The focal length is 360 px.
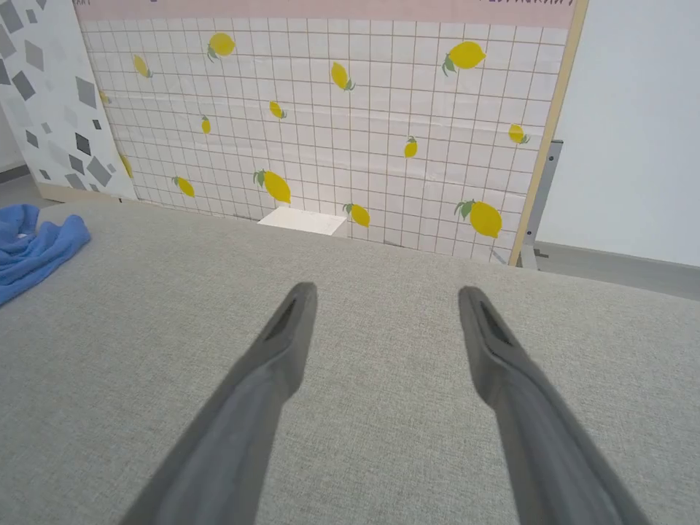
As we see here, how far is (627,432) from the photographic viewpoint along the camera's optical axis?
0.23 m

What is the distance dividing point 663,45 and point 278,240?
3.081ft

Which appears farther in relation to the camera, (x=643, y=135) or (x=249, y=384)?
(x=643, y=135)

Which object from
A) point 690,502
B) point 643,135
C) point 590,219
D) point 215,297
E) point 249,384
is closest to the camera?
point 249,384

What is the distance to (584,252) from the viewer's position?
101.0 centimetres

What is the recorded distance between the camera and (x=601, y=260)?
1004mm

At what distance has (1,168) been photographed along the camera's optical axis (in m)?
1.67

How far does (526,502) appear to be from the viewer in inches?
2.34

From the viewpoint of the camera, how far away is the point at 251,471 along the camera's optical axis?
68 mm

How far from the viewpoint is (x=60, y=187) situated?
4.587 ft

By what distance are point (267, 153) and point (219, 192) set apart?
236 millimetres

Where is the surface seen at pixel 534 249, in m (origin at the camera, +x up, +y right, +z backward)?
(0.041, 0.565, -1.056)

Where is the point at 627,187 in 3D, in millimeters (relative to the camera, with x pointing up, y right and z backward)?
(198, 732, -885)

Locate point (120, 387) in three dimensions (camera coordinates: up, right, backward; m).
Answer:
(-0.091, -0.167, -0.269)

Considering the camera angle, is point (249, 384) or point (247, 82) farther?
point (247, 82)

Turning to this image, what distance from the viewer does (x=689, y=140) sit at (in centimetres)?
78.4

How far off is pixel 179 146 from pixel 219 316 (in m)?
0.95

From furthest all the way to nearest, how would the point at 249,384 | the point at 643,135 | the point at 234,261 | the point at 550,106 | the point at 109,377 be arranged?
the point at 643,135 → the point at 550,106 → the point at 234,261 → the point at 109,377 → the point at 249,384

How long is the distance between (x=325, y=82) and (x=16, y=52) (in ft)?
3.47

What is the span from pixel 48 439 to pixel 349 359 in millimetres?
207

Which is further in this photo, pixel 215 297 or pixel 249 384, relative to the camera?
pixel 215 297

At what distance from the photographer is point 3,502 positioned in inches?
8.24

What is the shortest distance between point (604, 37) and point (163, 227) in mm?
980
